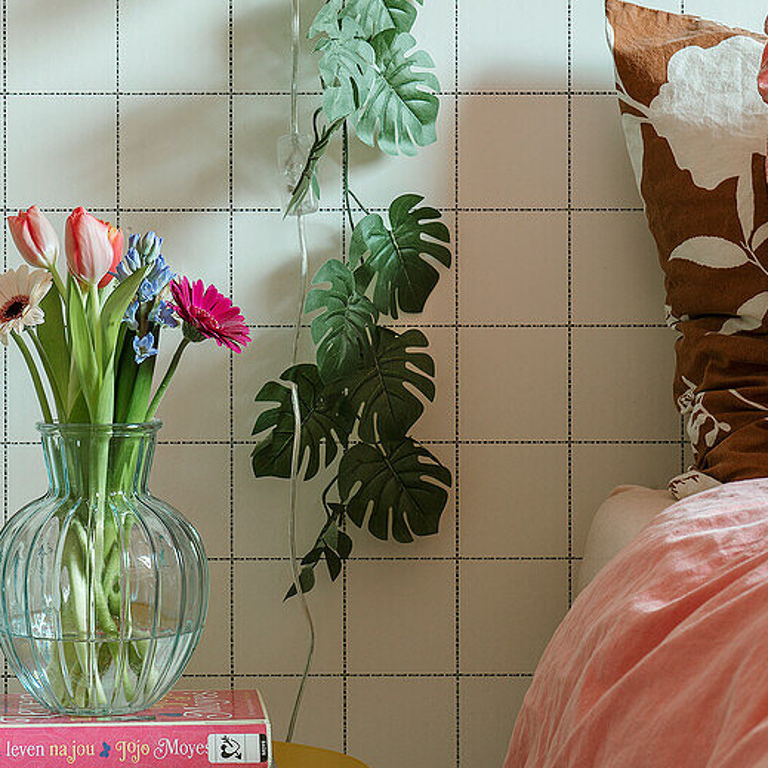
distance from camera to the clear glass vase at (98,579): 153 centimeters
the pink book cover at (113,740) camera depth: 149 centimeters
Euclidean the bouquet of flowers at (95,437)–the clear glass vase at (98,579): 10 centimeters
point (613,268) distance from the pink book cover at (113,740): 58 centimeters
